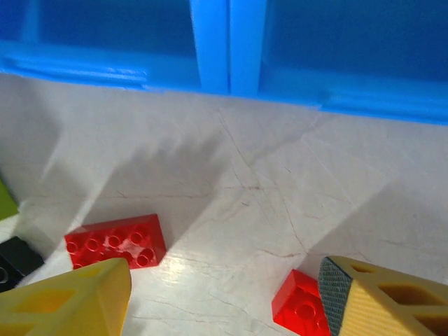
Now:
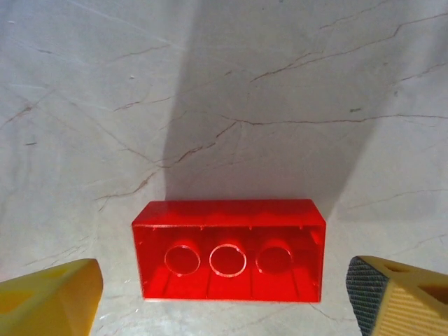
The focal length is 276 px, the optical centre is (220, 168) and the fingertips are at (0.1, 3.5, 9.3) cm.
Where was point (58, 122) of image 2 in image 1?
[268, 203]
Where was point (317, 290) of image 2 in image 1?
out of view
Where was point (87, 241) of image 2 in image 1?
[235, 266]
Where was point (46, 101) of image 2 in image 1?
[270, 190]
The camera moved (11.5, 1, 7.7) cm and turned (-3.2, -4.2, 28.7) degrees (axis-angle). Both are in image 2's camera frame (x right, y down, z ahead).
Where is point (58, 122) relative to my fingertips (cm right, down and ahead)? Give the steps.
Same point in image 1: (268, 203)
Lens distortion: small
Corrected for the turn = (268, 203) rotated by (3.2, 4.2, -28.7) degrees = (296, 156)
Parallax in x = 296 − 58 = 238 px
Pixels from centre = 296 − 220 = 76 px
Depth = (focal length × move right − pixels from centre × move ahead) ÷ parallax = (276 × 11.5 − 76 × 7.7) ÷ 238 = (3174 − 585.2) ÷ 238 = 2588.8 ÷ 238 = 10.9 cm
Right of the camera = (x − centre x) × depth ÷ focal length = (58 − 220) × 10.9 ÷ 276 = -6.4 cm
Down from the camera = (y − centre y) × depth ÷ focal length = (122 − 168) × 10.9 ÷ 276 = -1.8 cm
From the fingertips = (right, down, depth) − fingertips = (-6.4, -1.8, 10.9) − (0.1, 3.5, 9.3) = (-6.5, -5.3, 1.6) cm
Between the fingers? no
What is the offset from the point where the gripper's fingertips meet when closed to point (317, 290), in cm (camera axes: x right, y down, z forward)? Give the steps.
Same point in image 1: out of view, so can't triangulate
Estimated depth ≈ 9.4 cm
Right of the camera = (x − centre x) × depth ÷ focal length = (317 − 220) × 9.4 ÷ 276 = 3.3 cm
Down from the camera = (y − centre y) × depth ÷ focal length = (290 − 168) × 9.4 ÷ 276 = 4.2 cm
From the fingertips = (right, down, depth) − fingertips = (3.3, 4.2, 9.4) − (0.1, 3.5, 9.3) = (3.2, 0.7, 0.1) cm
Between the fingers? maybe
